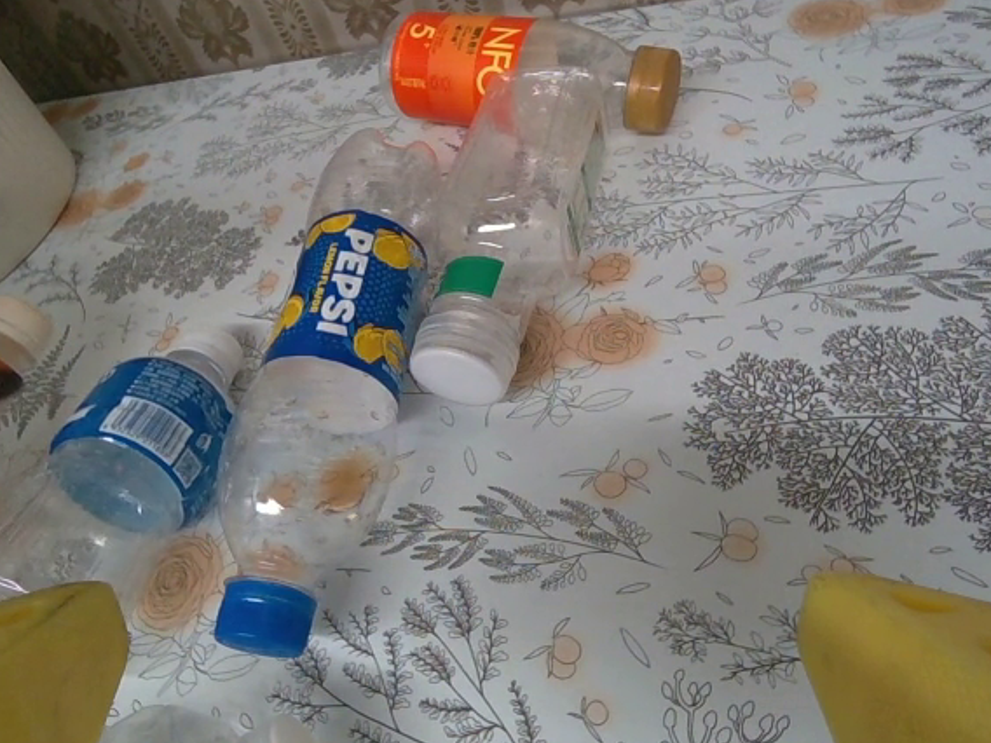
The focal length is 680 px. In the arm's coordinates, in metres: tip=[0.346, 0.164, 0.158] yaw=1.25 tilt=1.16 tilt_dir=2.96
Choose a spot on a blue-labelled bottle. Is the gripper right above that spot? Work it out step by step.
Blue-labelled bottle: pixel (135, 447)
Where the gripper would land: below the picture
Gap right in the picture ≈ -0.148 m
Gap up in the picture ≈ 0.102 m
Picture right, in the arm's axes = (cos(yaw), sin(yaw)) = (cos(1.25), sin(1.25)) = (0.315, 0.949)
Picture up, in the arm's axes = (-sin(yaw), cos(yaw)) = (-0.949, 0.315)
Move = gap right × picture right + gap up × picture up = -0.148 × (0.315, 0.949) + 0.102 × (-0.949, 0.315) = (-0.143, -0.108) m
Target = tip + move = (0.346, 0.164) + (-0.143, -0.108) = (0.203, 0.056) m
Length of the move = √((-0.143)² + (-0.108)²) = 0.179 m
Lined up (within 0.02 m)? 0.179 ≥ 0.02, so no
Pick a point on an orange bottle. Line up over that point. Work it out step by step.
Orange bottle: pixel (484, 63)
Where the gripper would land: below the picture
Gap right in the picture ≈ -0.007 m
Gap up in the picture ≈ 0.302 m
Picture right, in the arm's axes = (cos(yaw), sin(yaw)) = (cos(1.25), sin(1.25)) = (0.315, 0.949)
Picture up, in the arm's axes = (-sin(yaw), cos(yaw)) = (-0.949, 0.315)
Move = gap right × picture right + gap up × picture up = -0.007 × (0.315, 0.949) + 0.302 × (-0.949, 0.315) = (-0.289, 0.088) m
Target = tip + move = (0.346, 0.164) + (-0.289, 0.088) = (0.057, 0.252) m
Length of the move = √((-0.289)² + 0.088²) = 0.302 m
Already lined up (within 0.02 m)? 0.302 ≥ 0.02, so no
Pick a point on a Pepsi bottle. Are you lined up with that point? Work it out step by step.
Pepsi bottle: pixel (327, 377)
Where the gripper would land: below the picture
Gap right in the picture ≈ -0.072 m
Gap up in the picture ≈ 0.116 m
Picture right, in the arm's axes = (cos(yaw), sin(yaw)) = (cos(1.25), sin(1.25)) = (0.315, 0.949)
Picture up, in the arm's axes = (-sin(yaw), cos(yaw)) = (-0.949, 0.315)
Move = gap right × picture right + gap up × picture up = -0.072 × (0.315, 0.949) + 0.116 × (-0.949, 0.315) = (-0.133, -0.032) m
Target = tip + move = (0.346, 0.164) + (-0.133, -0.032) = (0.213, 0.132) m
Length of the move = √((-0.133)² + (-0.032)²) = 0.137 m
Lined up (within 0.02 m)? 0.137 ≥ 0.02, so no
